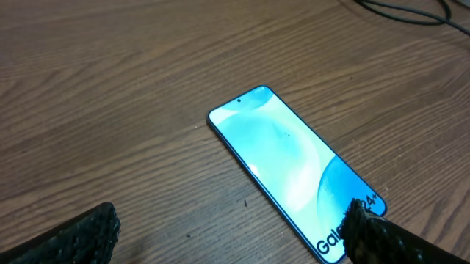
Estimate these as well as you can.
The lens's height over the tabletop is one hundred eighty-five millimetres.
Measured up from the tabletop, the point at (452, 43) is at zero millimetres.
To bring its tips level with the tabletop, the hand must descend eighty-seven millimetres.
